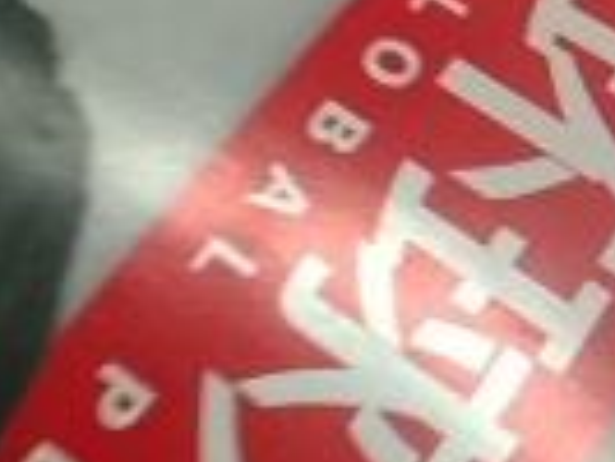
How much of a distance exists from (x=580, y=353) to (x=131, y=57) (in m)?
0.058

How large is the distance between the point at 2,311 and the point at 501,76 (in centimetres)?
5.9

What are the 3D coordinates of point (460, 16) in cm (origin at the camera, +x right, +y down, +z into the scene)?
(1.8, -2.5, 11.5)

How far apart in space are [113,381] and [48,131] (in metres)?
0.030

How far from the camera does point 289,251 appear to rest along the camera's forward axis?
0.103 meters

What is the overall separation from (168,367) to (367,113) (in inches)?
1.37

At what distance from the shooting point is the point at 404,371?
0.320 ft

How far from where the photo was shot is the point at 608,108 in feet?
0.358

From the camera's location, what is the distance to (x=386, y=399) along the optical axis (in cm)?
9.7

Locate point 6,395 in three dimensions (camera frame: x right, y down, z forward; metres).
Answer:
(-0.028, 0.015, 0.094)

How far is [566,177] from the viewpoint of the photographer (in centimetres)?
10.6

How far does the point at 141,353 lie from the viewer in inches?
3.91

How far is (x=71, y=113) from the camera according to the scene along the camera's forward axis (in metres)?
0.111

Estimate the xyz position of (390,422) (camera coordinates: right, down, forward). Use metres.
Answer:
(0.008, 0.018, 0.096)

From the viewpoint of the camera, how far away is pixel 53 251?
0.104 m

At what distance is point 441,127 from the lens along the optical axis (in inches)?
4.28

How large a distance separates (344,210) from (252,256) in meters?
0.011
